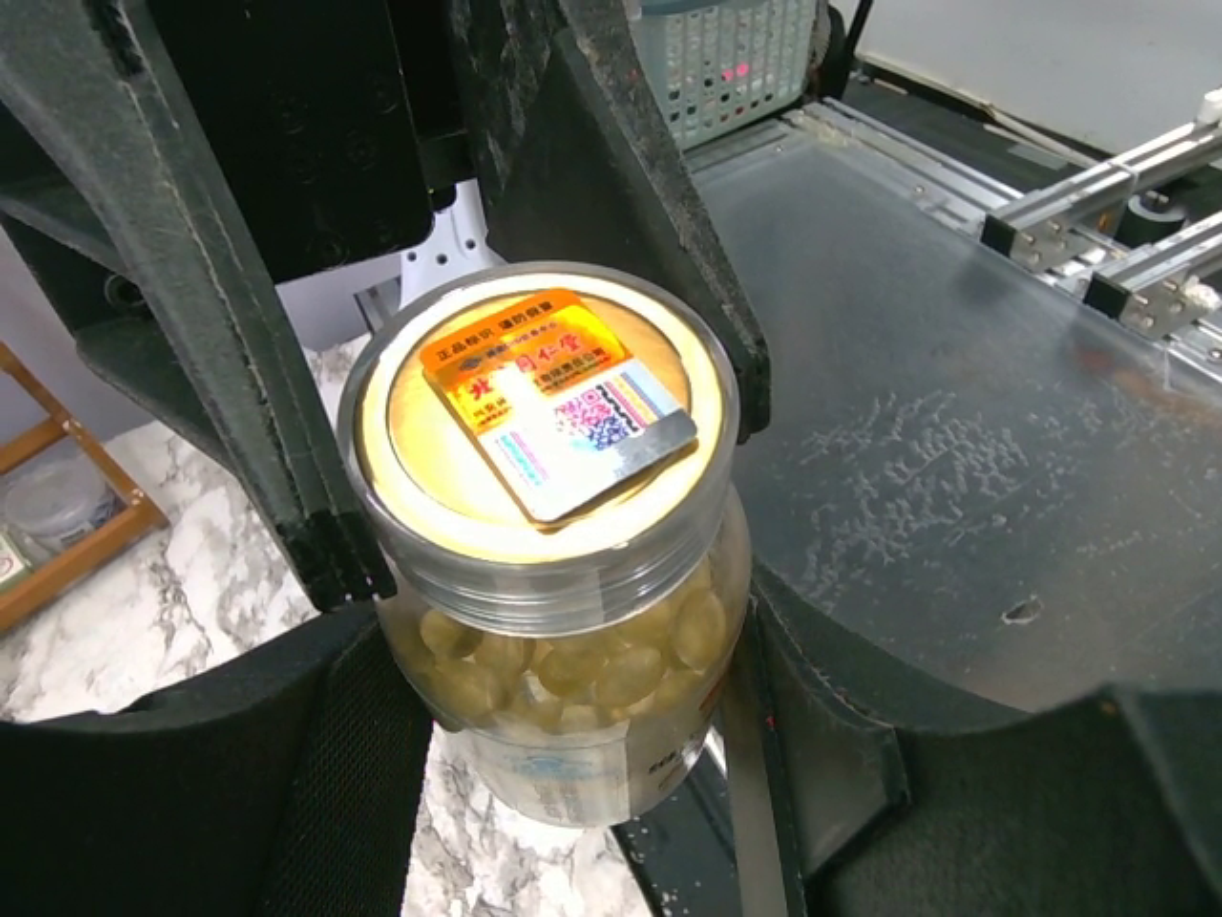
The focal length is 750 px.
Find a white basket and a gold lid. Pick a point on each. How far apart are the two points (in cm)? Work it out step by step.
White basket: pixel (722, 65), depth: about 79.2 cm
Gold lid: pixel (422, 463), depth: about 6.8 cm
Gap across the image: about 44.7 cm
Depth gap = 79.2 - 6.8 = 72.4 cm
Straight-line distance = sqrt(gap across the image^2 + depth gap^2) = sqrt(44.7^2 + 72.4^2) = 85.1 cm
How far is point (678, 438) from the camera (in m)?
0.068
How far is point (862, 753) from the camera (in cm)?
6.3
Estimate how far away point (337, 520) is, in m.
0.066
